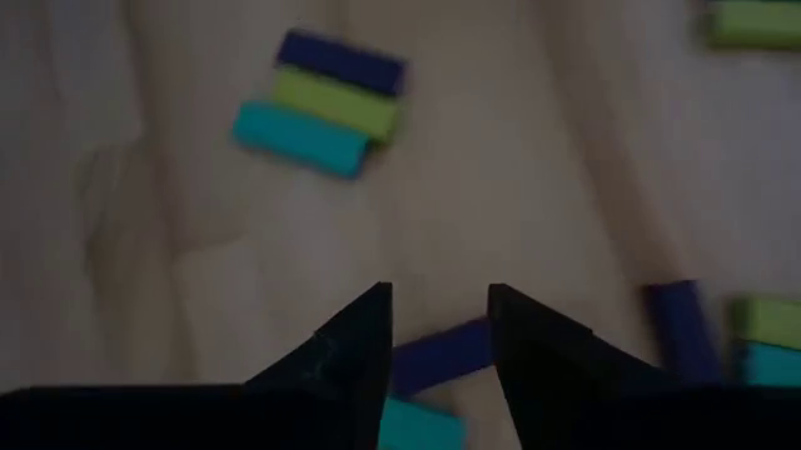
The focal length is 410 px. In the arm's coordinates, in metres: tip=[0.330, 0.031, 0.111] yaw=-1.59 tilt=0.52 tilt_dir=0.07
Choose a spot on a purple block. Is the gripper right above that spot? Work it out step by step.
Purple block: pixel (441, 356)
Spot straight below the gripper: (433, 294)
Gap right in the image ≈ 0.003 m
Gap up in the image ≈ -0.032 m
Image right, in the arm's axes = (cos(yaw), sin(yaw)) = (cos(-1.59), sin(-1.59)) = (-0.019, -1.000)
Image up, in the arm's axes = (-sin(yaw), cos(yaw)) = (1.000, -0.019)
Move = gap right * image right + gap up * image up = 0.003 * (-0.019, -1.000) + (-0.032) * (1.000, -0.019) = (-0.032, -0.002) m
New position = tip + move = (0.330, 0.031) + (-0.032, -0.002) = (0.298, 0.029) m
Length of the move = sqrt((-0.032)^2 + (-0.002)^2) = 0.032 m
Lined up (within 0.02 m)? 0.032 >= 0.02, so no
